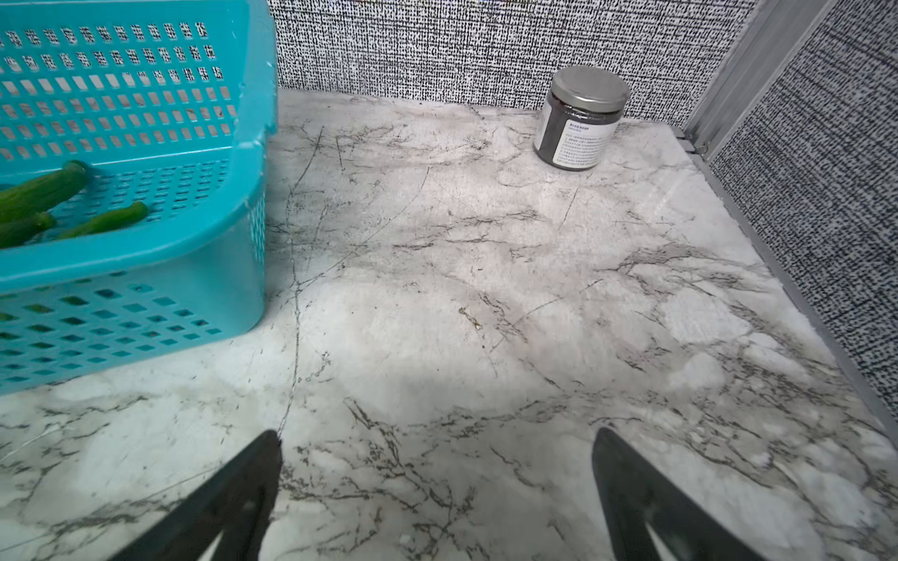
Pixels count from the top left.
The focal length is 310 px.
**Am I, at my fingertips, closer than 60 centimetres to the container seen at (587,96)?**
yes

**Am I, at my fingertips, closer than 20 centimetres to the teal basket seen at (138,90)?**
no

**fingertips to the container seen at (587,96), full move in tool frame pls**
right by 12.2 centimetres; up by 9.3 centimetres; forward by 22.9 centimetres

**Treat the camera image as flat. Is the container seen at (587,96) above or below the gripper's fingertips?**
above

